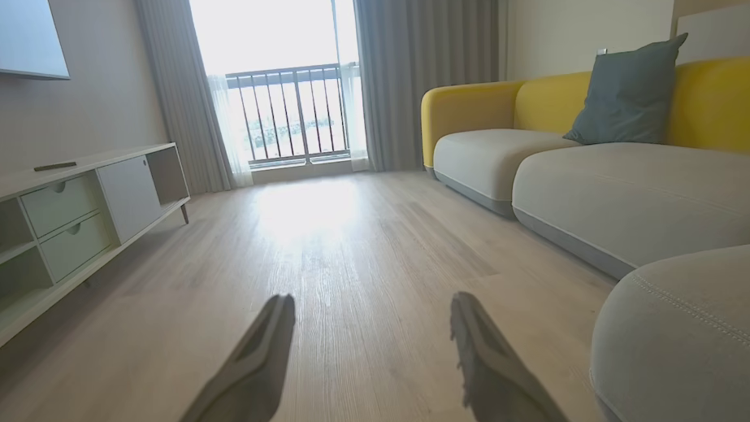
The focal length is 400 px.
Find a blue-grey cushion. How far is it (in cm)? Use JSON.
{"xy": [623, 117], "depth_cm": 163.7}
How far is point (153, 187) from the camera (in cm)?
192.1
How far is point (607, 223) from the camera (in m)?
1.222
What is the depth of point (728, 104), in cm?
132.1
